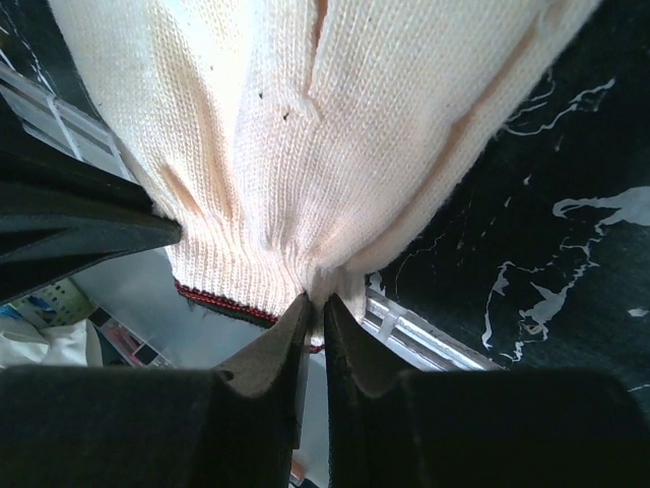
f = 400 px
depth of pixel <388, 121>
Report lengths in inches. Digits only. 3.4
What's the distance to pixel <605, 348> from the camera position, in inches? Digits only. 4.1
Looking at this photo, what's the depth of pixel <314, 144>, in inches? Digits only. 3.8
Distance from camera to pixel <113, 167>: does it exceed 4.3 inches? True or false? true
